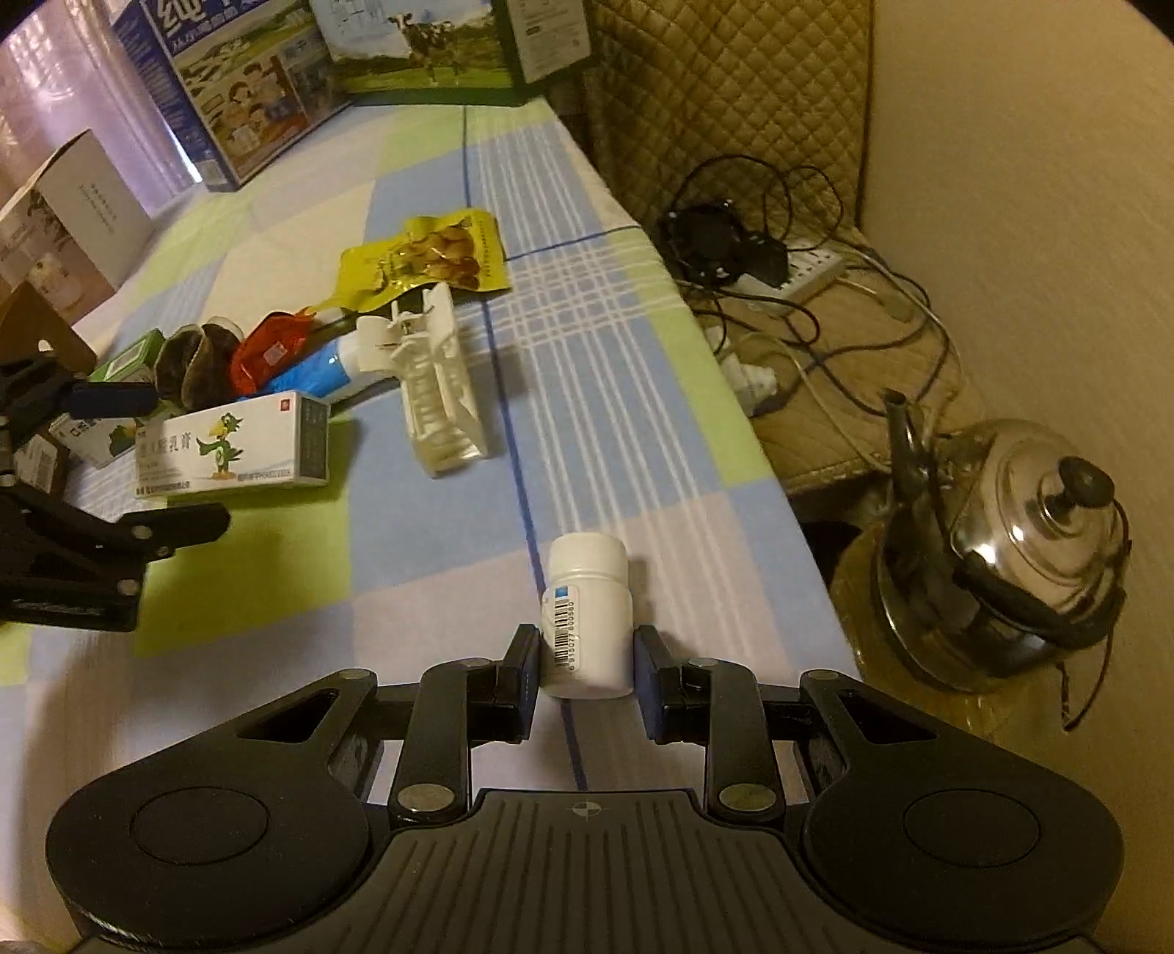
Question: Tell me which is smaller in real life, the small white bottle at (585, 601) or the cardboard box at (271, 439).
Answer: The small white bottle

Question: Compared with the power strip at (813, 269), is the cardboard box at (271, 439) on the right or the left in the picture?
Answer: Left

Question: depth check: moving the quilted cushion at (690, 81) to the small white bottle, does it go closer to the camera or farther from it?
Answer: Closer

